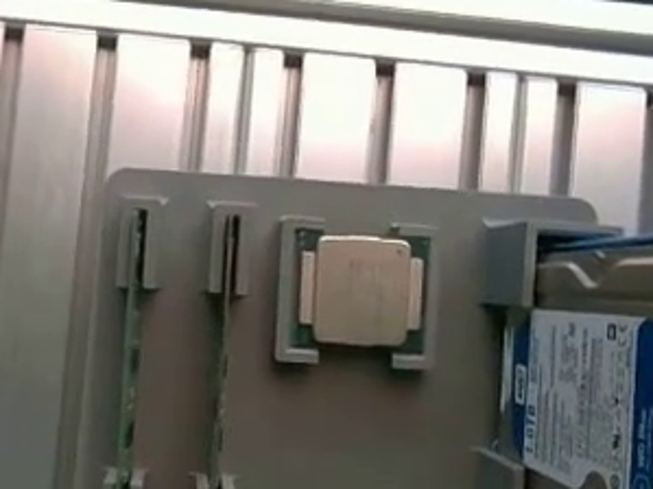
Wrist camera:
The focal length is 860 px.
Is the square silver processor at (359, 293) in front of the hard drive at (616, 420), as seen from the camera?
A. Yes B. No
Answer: B. No
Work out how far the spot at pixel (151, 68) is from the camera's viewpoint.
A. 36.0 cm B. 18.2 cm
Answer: A. 36.0 cm
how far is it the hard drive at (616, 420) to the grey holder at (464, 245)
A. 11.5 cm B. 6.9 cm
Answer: A. 11.5 cm
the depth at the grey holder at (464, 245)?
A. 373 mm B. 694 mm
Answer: A. 373 mm
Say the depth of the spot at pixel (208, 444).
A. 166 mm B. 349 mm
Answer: B. 349 mm
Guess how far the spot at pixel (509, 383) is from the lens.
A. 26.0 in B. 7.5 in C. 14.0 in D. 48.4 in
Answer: C. 14.0 in
